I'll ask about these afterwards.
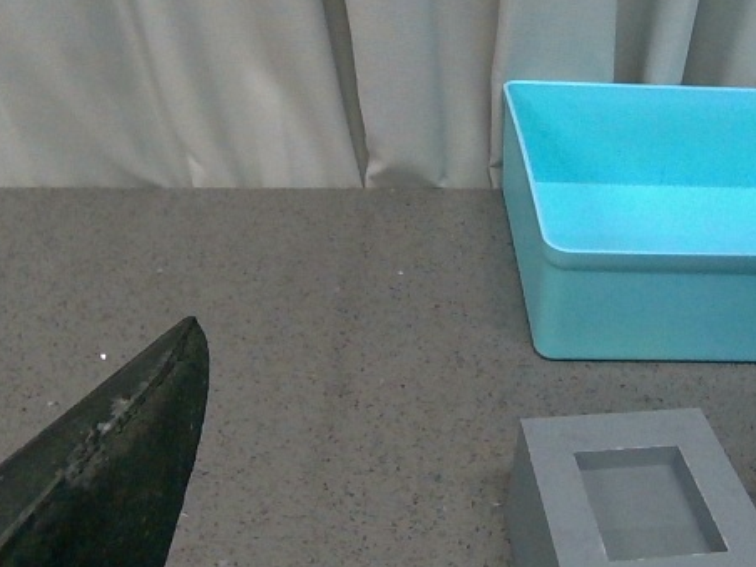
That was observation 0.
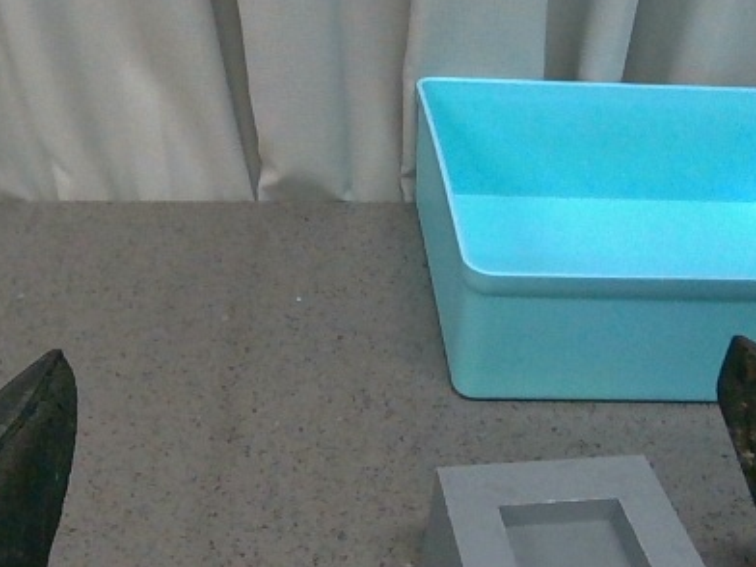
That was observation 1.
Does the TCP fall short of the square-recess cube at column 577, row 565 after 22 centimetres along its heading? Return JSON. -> {"result": false}
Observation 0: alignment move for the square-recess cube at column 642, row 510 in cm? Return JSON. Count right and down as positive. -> {"right_cm": 9.0, "down_cm": 19.3}
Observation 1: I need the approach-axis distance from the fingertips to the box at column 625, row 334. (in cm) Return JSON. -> {"result_cm": 24.5}
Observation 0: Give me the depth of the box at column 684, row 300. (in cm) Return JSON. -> {"result_cm": 40.4}
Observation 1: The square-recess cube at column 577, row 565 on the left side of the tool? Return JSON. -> {"result": false}
